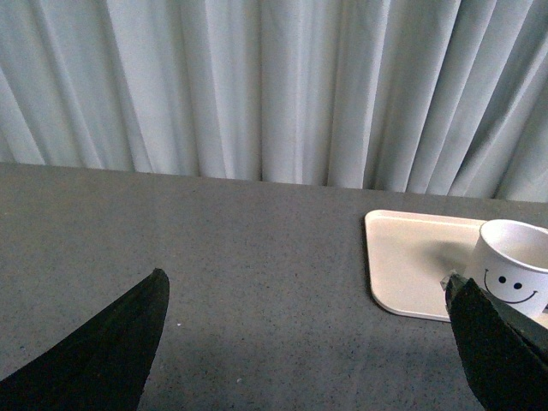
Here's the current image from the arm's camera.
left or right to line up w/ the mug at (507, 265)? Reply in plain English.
Right, judging by the image.

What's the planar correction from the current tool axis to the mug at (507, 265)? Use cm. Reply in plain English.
You'd move 22.9 centimeters right and 15.2 centimeters down.

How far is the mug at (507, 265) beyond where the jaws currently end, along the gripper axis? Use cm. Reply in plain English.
Around 19.2 centimeters forward.

